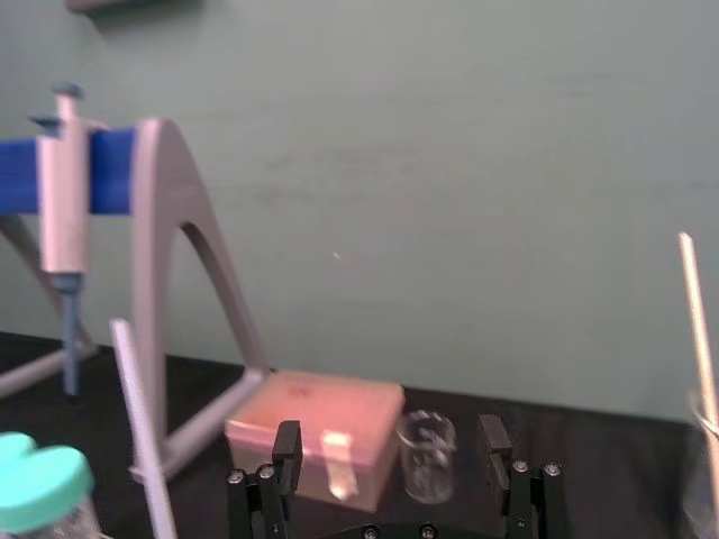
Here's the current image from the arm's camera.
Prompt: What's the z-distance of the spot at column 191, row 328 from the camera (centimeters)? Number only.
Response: 89

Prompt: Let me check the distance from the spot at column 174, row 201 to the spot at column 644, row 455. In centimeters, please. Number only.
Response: 41

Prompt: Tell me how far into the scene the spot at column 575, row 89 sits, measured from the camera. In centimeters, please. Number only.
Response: 56

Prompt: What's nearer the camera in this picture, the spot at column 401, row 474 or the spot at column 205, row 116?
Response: spot at column 401, row 474

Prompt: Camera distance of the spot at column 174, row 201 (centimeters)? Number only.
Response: 34

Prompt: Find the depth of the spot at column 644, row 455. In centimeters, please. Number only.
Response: 34

